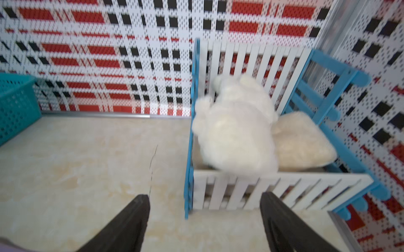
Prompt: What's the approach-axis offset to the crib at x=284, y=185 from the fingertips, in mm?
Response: approximately 104mm

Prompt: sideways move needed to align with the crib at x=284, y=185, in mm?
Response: right by 133mm

